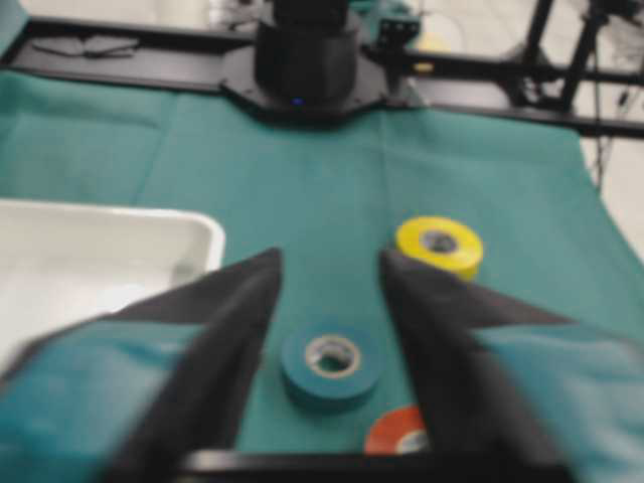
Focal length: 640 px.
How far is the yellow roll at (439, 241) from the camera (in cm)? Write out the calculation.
Real size ≈ 7.5 cm
Opposite edges: (400, 225), (481, 259)
Size in pixels = √((481 - 400)² + (259 - 225)²) = 88 px
Distance = focal length · real size / size in pixels = 640 · 7.5 / 88 = 54.5 cm
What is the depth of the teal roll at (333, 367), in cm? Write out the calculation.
Real size ≈ 6.7 cm
Opposite edges: (282, 367), (381, 367)
Size in pixels = 381 - 282 = 99 px
Distance = focal length · real size / size in pixels = 640 · 6.7 / 99 = 43.3 cm
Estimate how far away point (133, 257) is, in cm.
51.8
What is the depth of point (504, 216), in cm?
62.9
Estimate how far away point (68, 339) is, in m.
0.099
